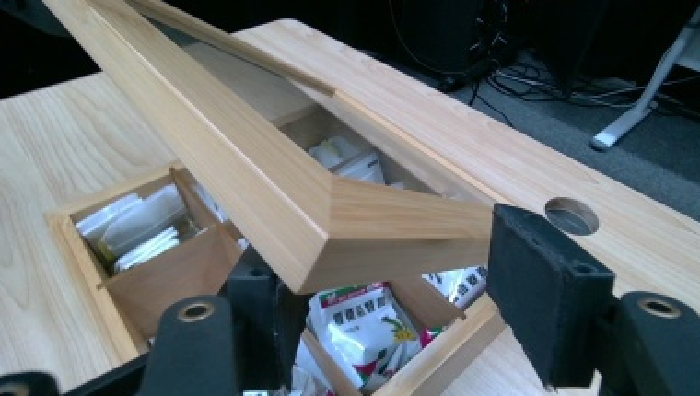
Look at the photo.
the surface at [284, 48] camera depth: 601 millimetres.
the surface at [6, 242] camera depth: 337 millimetres.
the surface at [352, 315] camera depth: 226 millimetres.
